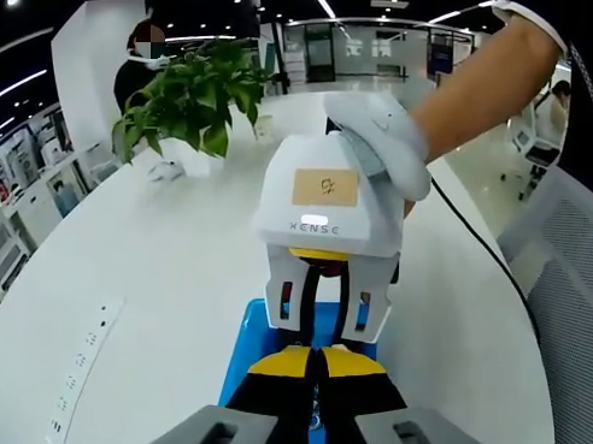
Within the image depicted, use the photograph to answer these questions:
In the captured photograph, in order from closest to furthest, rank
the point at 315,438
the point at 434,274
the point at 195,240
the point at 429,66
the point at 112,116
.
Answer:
the point at 315,438 < the point at 434,274 < the point at 195,240 < the point at 112,116 < the point at 429,66

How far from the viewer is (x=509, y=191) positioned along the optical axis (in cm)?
163.0

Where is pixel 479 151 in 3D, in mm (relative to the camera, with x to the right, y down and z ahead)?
(2128, -872, 2352)

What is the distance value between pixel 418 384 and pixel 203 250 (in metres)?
0.35

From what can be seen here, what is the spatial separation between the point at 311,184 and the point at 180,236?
399mm

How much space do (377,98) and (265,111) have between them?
1229mm

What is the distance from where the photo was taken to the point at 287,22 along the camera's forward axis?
495.6 cm

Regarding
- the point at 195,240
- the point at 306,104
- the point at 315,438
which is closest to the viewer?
the point at 315,438

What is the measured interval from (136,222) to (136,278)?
20.0 centimetres

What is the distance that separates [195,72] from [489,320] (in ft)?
2.29

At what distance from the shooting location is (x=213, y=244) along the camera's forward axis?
39.8cm

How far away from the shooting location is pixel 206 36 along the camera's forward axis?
4361 mm

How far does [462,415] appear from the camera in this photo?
146mm

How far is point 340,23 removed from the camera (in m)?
4.75

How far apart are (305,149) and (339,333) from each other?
0.395 ft

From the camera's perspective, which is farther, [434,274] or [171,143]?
[171,143]

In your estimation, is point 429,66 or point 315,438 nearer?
point 315,438

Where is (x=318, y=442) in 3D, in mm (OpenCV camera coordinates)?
(15, 189, 157)

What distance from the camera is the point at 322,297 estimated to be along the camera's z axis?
29.2cm

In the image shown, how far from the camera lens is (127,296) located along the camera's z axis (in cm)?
32.3

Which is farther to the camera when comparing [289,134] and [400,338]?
[289,134]

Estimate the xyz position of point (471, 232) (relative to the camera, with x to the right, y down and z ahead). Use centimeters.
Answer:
(28.0, 1.5, 33.8)

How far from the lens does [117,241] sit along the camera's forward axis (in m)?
0.45
